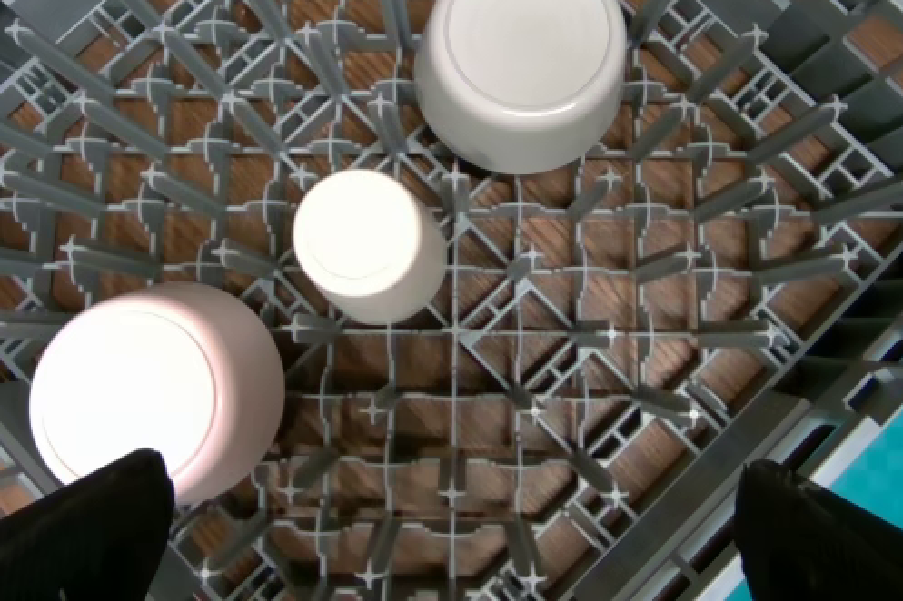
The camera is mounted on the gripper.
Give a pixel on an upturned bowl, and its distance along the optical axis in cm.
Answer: [522, 57], 28.7 centimeters
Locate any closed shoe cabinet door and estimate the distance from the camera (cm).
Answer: no closed shoe cabinet door visible
